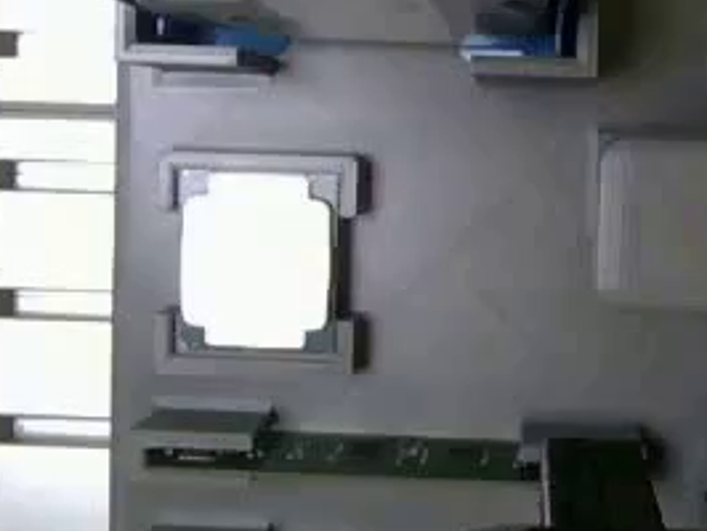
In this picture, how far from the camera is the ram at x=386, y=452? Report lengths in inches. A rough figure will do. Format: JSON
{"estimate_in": 12}

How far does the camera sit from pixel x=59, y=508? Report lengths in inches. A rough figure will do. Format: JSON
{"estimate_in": 14}

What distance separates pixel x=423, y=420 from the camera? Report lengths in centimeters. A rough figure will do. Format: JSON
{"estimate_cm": 32}

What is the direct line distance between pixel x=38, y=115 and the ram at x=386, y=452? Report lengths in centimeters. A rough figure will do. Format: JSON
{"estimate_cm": 15}

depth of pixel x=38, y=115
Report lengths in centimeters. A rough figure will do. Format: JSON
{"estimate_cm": 34}

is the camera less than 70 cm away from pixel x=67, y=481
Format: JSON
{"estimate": true}

